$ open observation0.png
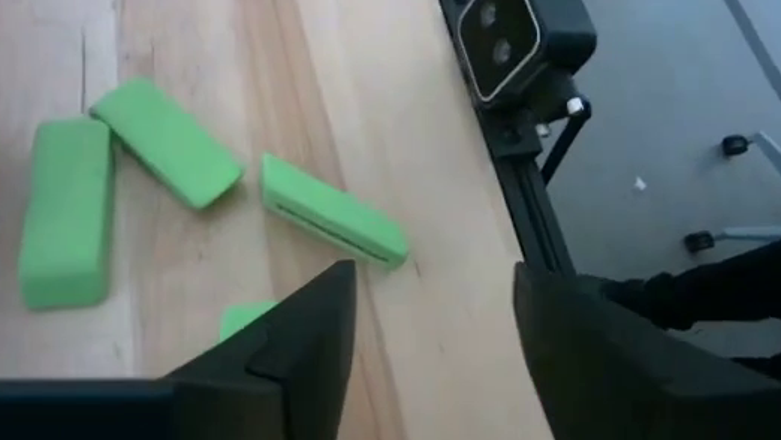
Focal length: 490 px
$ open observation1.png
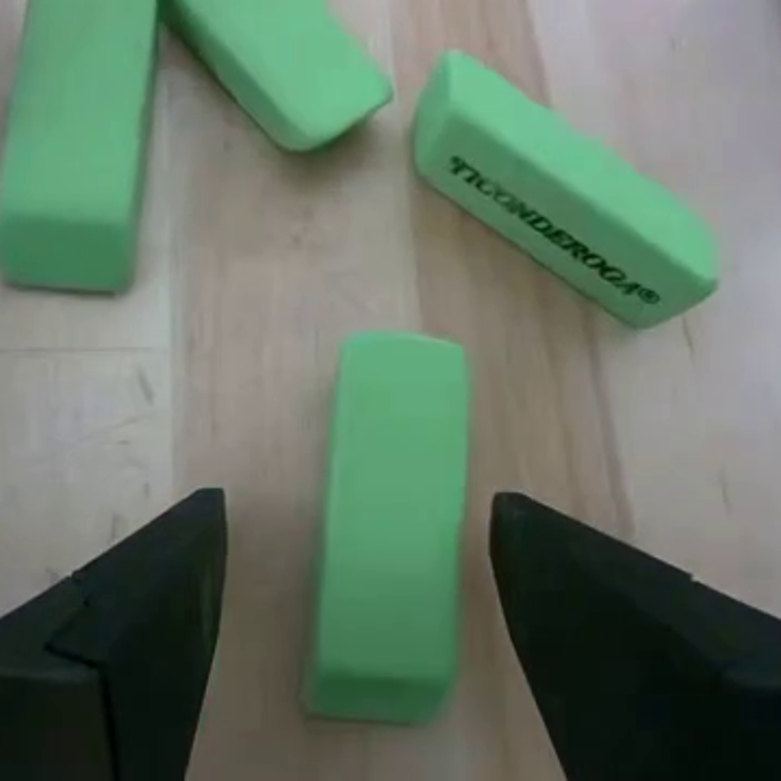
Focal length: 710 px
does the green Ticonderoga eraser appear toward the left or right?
right

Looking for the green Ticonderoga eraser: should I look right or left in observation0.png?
left

